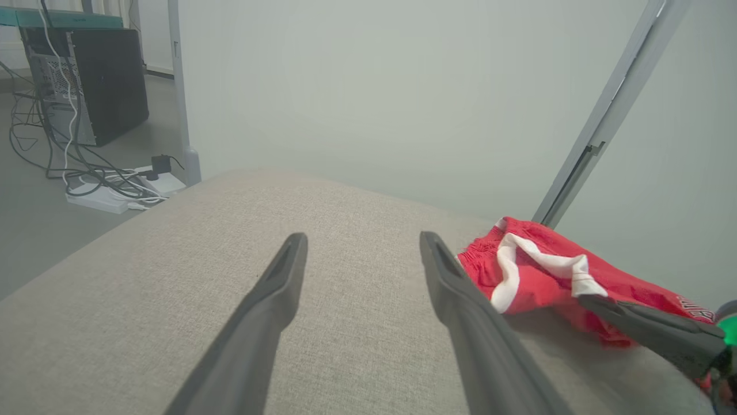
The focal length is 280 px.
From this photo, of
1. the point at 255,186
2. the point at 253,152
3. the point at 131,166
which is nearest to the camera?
the point at 255,186

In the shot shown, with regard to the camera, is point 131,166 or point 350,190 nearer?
point 350,190

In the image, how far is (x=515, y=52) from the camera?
23.26 inches

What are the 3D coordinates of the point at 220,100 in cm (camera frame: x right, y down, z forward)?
(-38.3, -26.4, 73.6)

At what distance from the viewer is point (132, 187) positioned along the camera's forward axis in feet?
3.368

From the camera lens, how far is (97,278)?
0.240 metres

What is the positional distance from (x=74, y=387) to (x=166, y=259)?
4.66 inches

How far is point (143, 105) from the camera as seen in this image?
1.571 m

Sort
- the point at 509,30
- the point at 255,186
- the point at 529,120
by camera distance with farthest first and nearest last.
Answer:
1. the point at 529,120
2. the point at 509,30
3. the point at 255,186

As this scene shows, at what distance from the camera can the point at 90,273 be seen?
0.244m

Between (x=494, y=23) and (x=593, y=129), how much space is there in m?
0.331

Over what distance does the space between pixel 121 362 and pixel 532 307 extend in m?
0.310

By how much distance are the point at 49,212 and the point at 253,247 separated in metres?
1.062

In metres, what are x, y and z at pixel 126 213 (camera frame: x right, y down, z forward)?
(-0.800, 0.038, 0.928)

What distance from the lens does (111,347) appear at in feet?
0.627

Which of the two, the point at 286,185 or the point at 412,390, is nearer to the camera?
the point at 412,390

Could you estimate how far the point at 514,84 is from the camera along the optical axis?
2.030 ft

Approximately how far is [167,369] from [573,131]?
80.3cm

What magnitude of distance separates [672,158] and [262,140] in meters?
0.999

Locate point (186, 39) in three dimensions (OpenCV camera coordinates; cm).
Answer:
(-44.0, -39.6, 67.5)

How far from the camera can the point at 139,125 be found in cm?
154.8

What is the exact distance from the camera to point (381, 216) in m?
0.399

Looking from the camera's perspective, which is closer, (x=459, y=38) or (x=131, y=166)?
(x=459, y=38)
